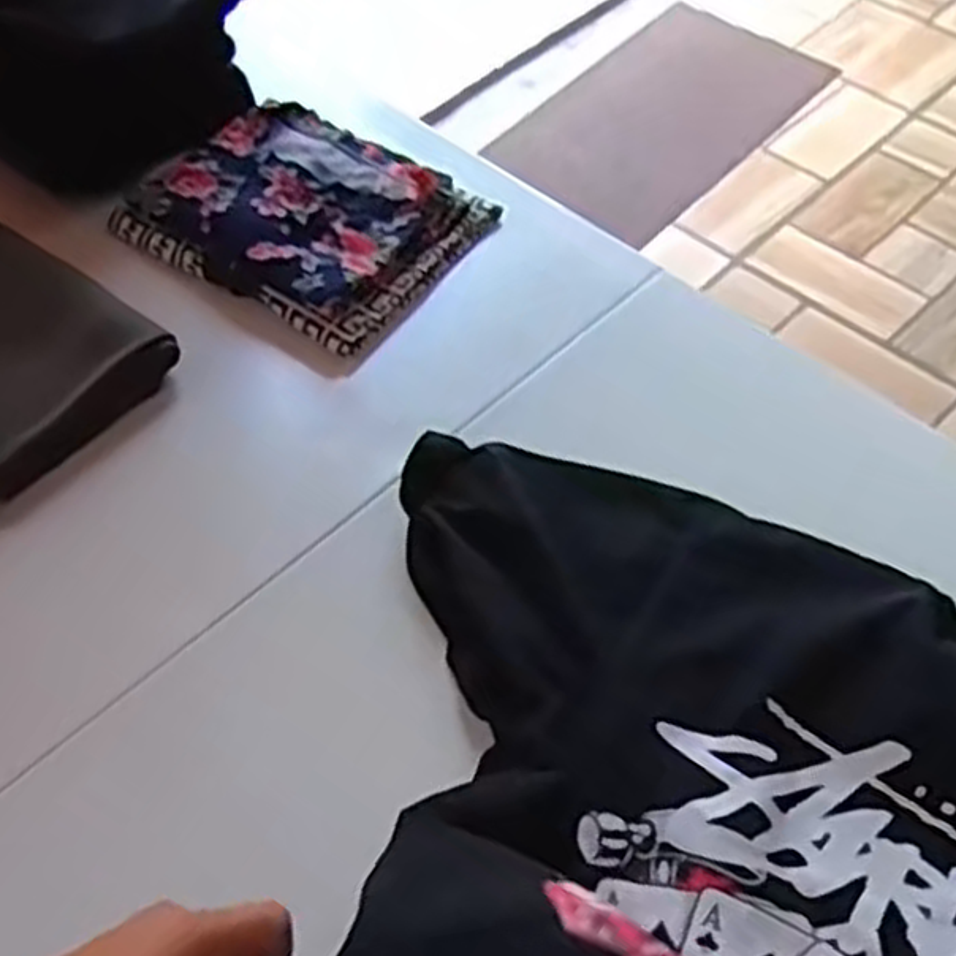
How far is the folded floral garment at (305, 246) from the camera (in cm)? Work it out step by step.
Endpoints: (110, 229), (500, 209)
True span ~ 33.0 cm
Span in pixels = sqrt((500 - 110)**2 + (229 - 209)**2) = 391 px
Focal length ~ 1090 px
Distance from the camera = focal length * true span / span in pixels = 1090 * 33.0 / 391 = 92.0 cm
